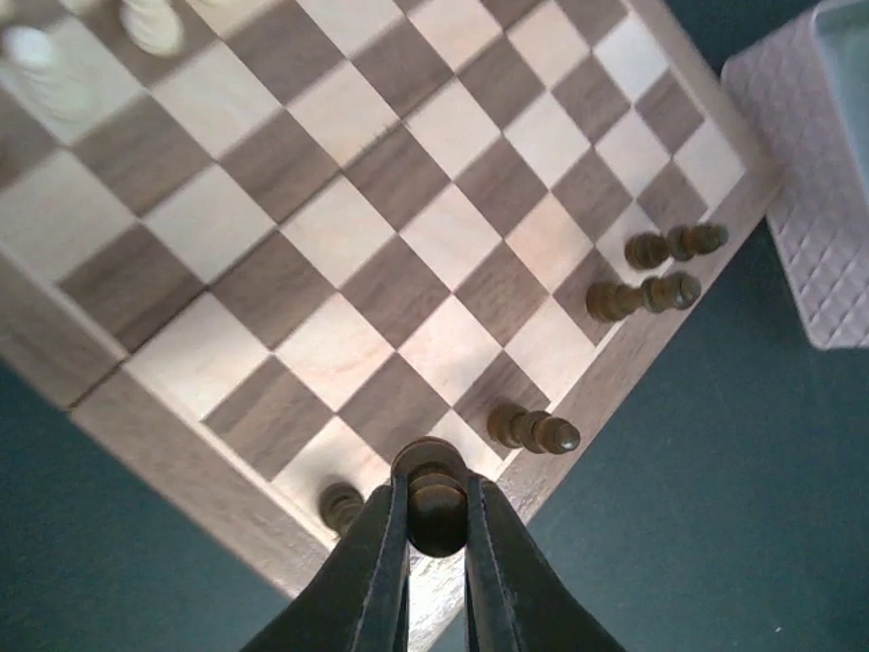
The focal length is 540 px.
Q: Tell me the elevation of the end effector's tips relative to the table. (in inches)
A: The drop is 5 inches.
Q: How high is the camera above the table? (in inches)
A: The camera is at 8 inches.
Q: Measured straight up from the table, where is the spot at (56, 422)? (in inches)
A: Its height is 0 inches.
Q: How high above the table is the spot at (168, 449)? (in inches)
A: It's 1 inch up.
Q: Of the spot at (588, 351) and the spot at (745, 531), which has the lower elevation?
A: It's the spot at (745, 531).
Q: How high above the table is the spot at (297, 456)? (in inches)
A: Its height is 1 inch.
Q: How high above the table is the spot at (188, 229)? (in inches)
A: Its height is 1 inch.
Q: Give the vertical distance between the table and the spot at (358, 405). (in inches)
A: It's 1 inch up.
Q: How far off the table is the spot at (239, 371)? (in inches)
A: It's 1 inch up.
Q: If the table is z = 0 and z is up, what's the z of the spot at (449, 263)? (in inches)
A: It's 1 inch up.
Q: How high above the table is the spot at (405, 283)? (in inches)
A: Its height is 1 inch.
